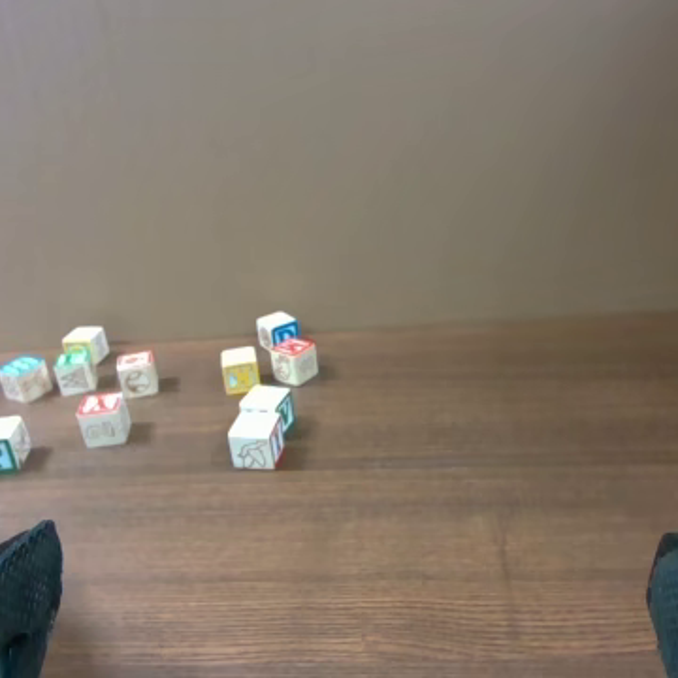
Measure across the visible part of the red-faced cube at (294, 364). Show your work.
Real size ≈ 3.9 cm
Endpoints: (291, 340), (297, 385)
Size in the image = √((297 - 291)² + (385 - 340)²) = 45 px
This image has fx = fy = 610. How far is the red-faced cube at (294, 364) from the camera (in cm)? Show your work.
Distance = focal length · real size / size in the image = 610 · 3.9 / 45 = 52.9 cm
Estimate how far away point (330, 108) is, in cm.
54.6
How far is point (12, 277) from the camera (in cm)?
62.3
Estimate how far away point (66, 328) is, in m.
0.647
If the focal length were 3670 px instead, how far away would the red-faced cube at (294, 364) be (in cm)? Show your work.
Distance = focal length · real size / size in the image = 3670 · 3.9 / 45 = 318.1 cm
